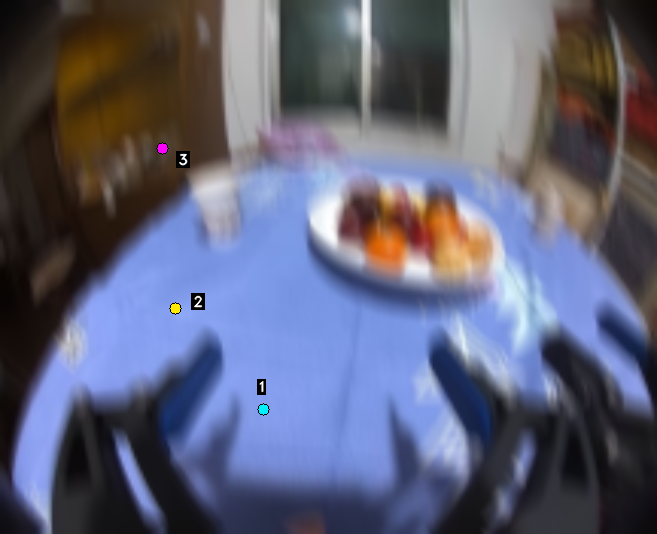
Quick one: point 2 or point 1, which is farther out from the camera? point 2
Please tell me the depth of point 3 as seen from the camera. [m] 1.141
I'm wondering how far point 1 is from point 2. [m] 0.143
